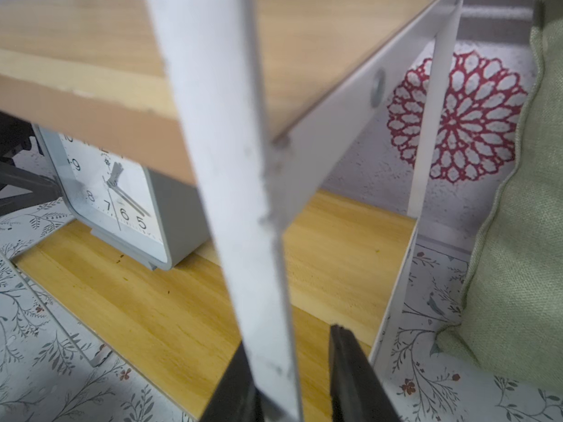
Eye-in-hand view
**Question:** How far ahead along the tool axis is the grey rounded-rectangular clock at (142, 210) from the TCP?
A. 2.5 inches
B. 5.0 inches
**Answer:** B

**Question:** Is the grey rounded-rectangular clock at (142, 210) left or right of the robot hand?
A. left
B. right
**Answer:** A

